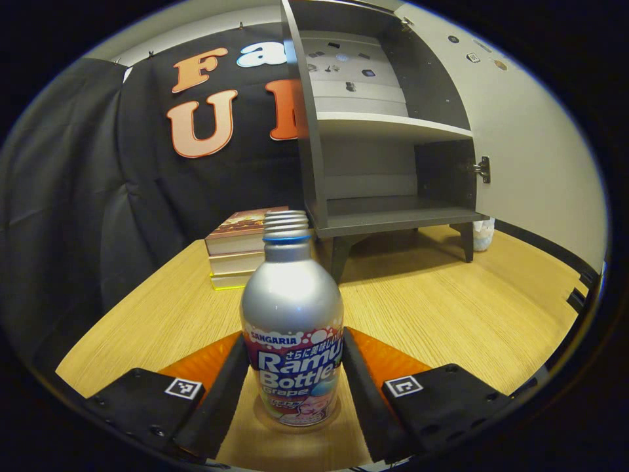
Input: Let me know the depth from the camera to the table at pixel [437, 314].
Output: approximately 10.7 inches
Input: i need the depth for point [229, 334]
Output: approximately 10.7 inches
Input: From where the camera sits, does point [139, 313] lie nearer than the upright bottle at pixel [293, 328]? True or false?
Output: false
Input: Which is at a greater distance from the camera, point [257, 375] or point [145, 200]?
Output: point [145, 200]
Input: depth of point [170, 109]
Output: approximately 23.3 inches
